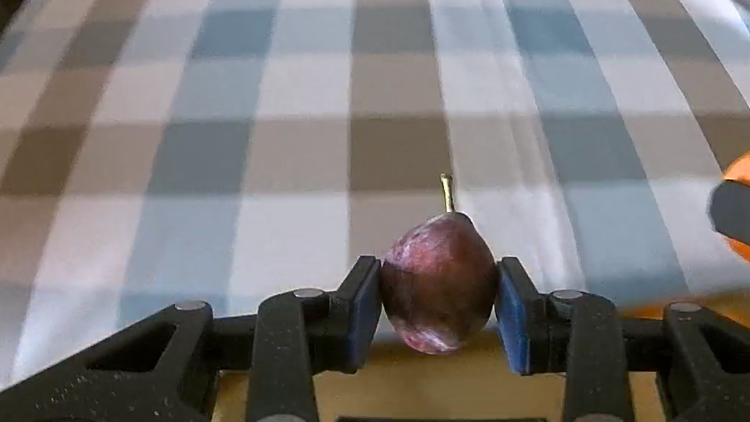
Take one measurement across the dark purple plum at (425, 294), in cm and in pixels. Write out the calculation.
Physical size ≈ 3.2 cm
Endpoints: (389, 318), (491, 253)
Size in the image = √((491 − 389)² + (318 − 253)²) = 121 px
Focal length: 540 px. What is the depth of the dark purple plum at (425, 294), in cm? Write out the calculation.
Depth = focal length × physical size ÷ size in the image = 540 × 3.2 ÷ 121 = 14.3 cm
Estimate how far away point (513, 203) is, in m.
0.310
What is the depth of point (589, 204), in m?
0.314
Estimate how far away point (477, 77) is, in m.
0.379
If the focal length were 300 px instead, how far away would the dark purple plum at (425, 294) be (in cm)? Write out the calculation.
Depth = focal length × physical size ÷ size in the image = 300 × 3.2 ÷ 121 = 7.9 cm
